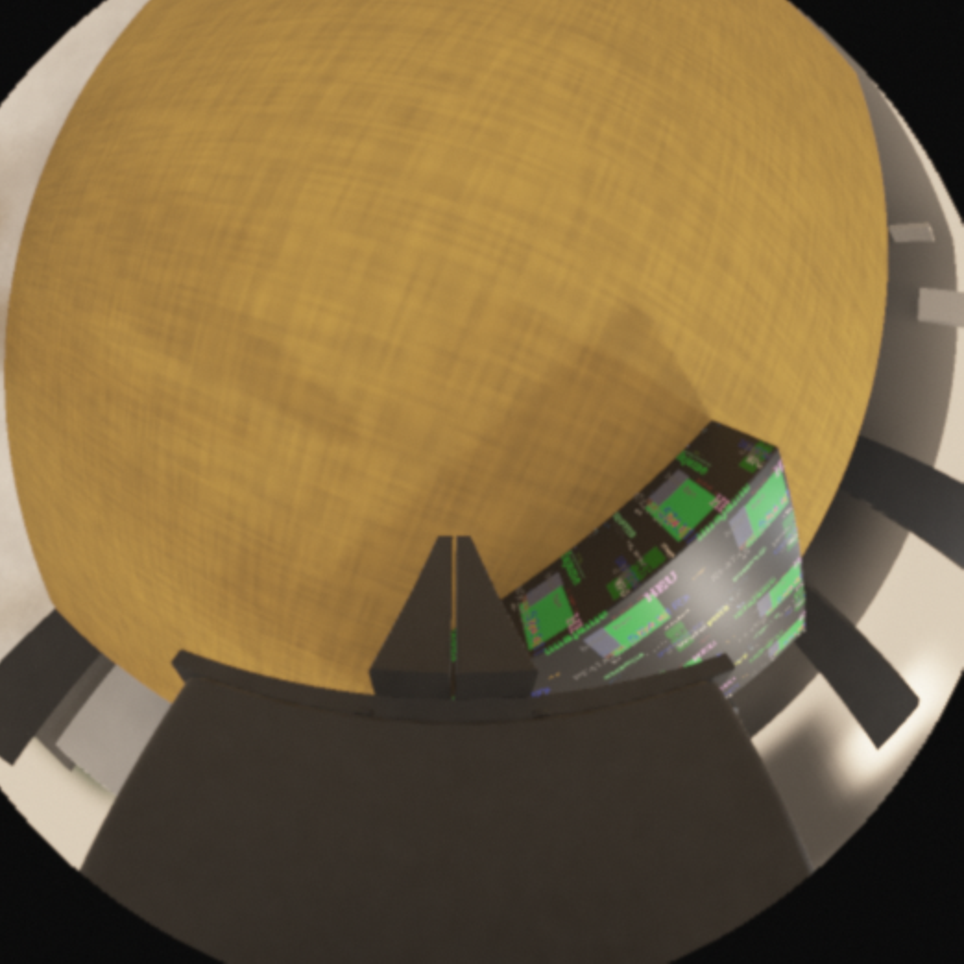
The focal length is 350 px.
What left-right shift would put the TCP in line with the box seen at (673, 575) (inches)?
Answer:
right: 3.6
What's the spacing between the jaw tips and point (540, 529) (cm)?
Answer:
5.9
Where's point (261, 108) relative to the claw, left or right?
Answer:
left
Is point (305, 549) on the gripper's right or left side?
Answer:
left
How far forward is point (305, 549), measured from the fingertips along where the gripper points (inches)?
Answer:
1.5
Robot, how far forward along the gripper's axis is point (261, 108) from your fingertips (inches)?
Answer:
1.5
